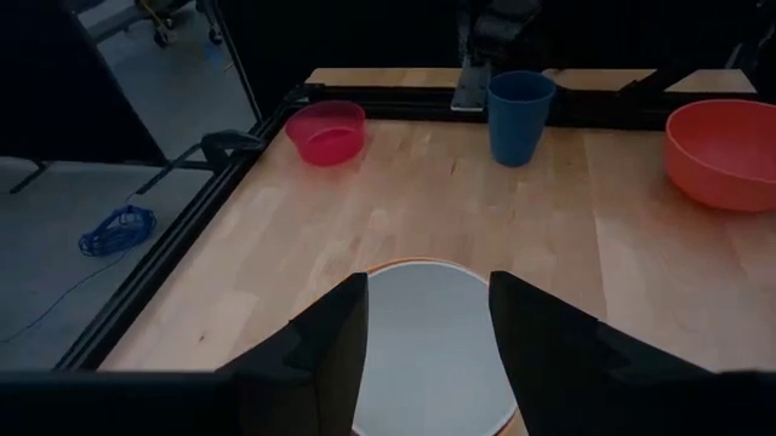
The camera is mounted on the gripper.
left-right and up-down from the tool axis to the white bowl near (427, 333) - right: 0.7 inches / down: 5.4 inches
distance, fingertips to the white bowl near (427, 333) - 8.6 inches
